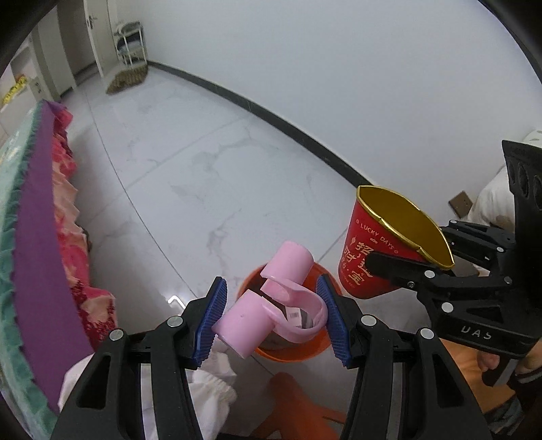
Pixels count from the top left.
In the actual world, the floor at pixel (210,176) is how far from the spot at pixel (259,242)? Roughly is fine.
0.36 meters or so.
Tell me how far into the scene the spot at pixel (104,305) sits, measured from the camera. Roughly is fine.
Maybe 0.38 meters.
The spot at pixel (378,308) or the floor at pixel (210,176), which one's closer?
The closer one is the spot at pixel (378,308).
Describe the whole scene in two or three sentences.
Two black robotic hands are held over a pale tiled floor, one gripping a pink object and the other a red, ribbed container with a yellowish rim. An orange-red round bowl or basin sits on the floor below them. Colourful fabric runs along the left side, and a plain pale wall rises on the right.
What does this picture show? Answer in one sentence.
It shows a pair of black robotic hands holding objects above a tiled floor in a room, beside what looks like a bed with colourful covers.
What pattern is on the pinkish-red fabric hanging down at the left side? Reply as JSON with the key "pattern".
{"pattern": "floral"}
